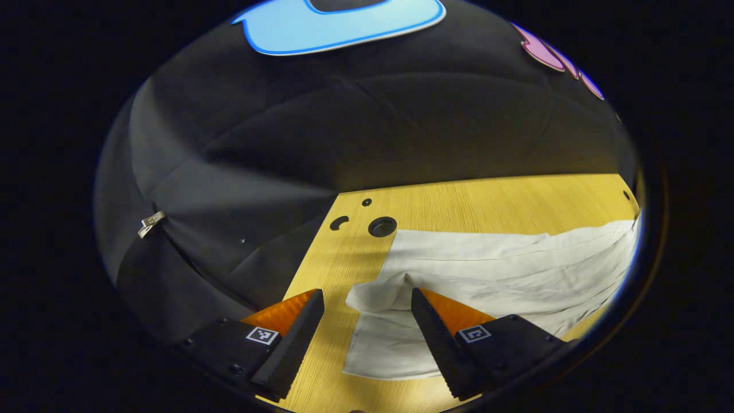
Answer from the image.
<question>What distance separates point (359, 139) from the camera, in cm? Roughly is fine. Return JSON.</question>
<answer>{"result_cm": 29}</answer>
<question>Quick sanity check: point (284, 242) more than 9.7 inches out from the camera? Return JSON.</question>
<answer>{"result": true}</answer>
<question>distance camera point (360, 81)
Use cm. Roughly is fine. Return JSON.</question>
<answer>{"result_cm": 19}</answer>
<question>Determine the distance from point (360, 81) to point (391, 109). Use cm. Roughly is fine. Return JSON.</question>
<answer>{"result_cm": 7}</answer>
